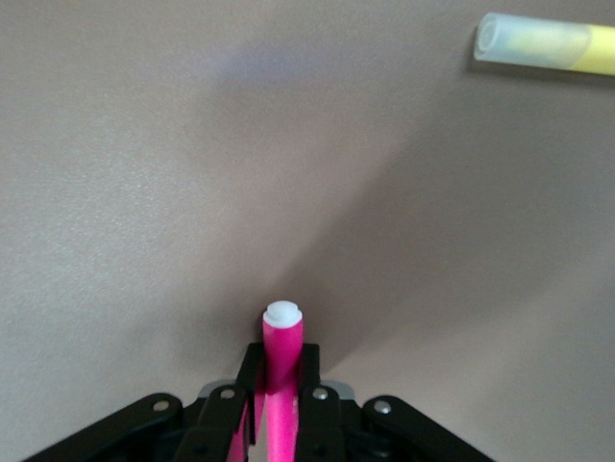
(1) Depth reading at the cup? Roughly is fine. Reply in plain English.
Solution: This photo doesn't show any cup.
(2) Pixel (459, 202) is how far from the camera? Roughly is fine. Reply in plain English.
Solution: I'd say 15 cm.
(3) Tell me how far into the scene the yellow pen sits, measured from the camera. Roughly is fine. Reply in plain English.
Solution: It's about 13 cm away.
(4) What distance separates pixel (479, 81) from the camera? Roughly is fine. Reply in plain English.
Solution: Roughly 14 cm from the viewpoint.
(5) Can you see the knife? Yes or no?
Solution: No
